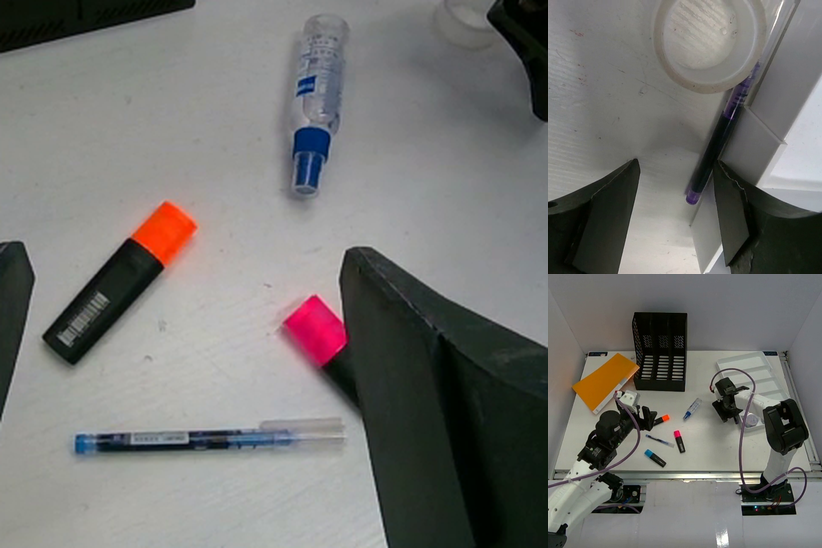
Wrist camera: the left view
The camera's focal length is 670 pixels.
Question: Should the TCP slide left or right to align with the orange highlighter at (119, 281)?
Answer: Left, no doubt.

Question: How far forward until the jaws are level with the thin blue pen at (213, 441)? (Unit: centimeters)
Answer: Around 3.3 cm forward.

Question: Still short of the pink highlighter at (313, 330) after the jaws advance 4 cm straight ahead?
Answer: Yes

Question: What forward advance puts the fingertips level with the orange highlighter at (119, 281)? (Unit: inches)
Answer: Still 4.3 in.

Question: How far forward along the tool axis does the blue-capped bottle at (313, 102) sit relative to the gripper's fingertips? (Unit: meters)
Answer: Still 0.224 m.

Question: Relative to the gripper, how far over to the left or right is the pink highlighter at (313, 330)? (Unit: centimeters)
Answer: Close to 6.3 cm to the right.

